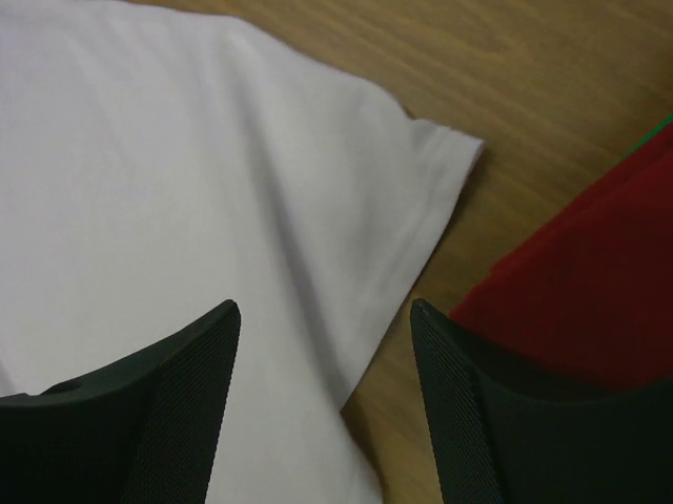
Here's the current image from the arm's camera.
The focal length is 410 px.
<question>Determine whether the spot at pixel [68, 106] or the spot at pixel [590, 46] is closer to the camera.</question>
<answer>The spot at pixel [590, 46].</answer>
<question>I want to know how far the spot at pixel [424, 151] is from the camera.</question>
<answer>20.2cm.</answer>
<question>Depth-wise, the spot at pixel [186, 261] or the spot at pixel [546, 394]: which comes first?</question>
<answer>The spot at pixel [546, 394].</answer>
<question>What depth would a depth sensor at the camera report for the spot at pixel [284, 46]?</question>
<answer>22.2cm.</answer>
